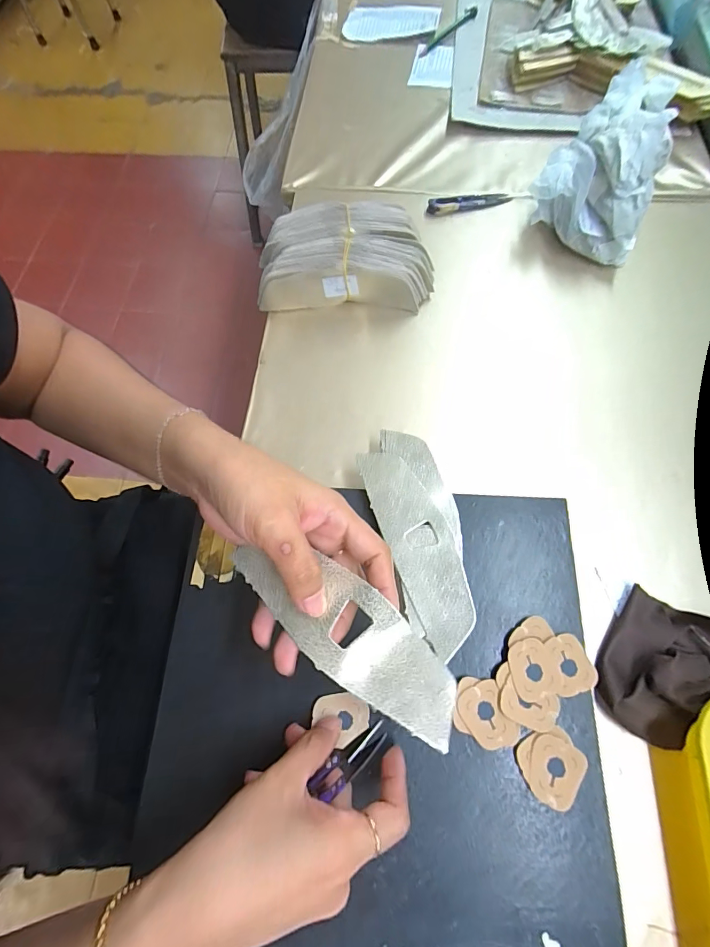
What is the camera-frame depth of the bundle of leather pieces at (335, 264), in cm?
43.3
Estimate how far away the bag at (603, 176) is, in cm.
43.5
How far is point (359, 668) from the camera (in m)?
0.21
